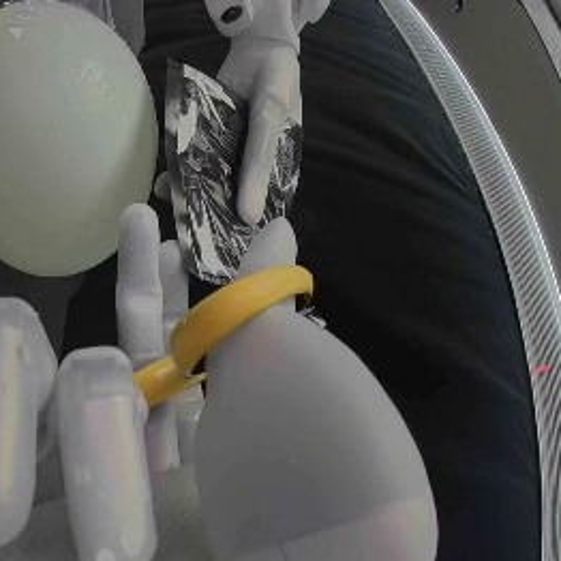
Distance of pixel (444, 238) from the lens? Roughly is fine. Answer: roughly 44 in
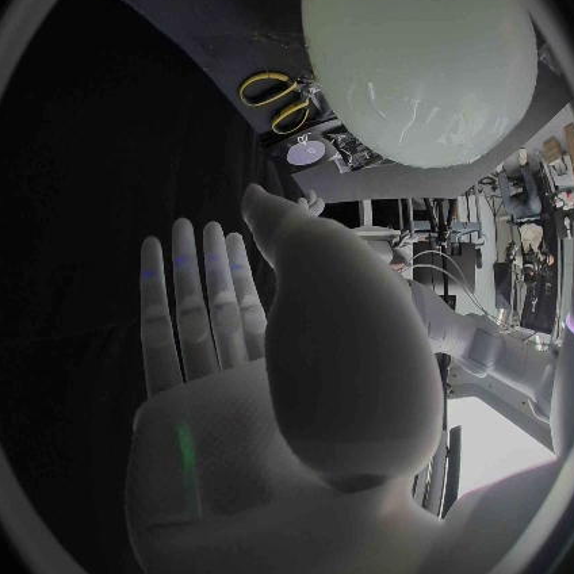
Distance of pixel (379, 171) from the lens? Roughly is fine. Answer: roughly 18 in
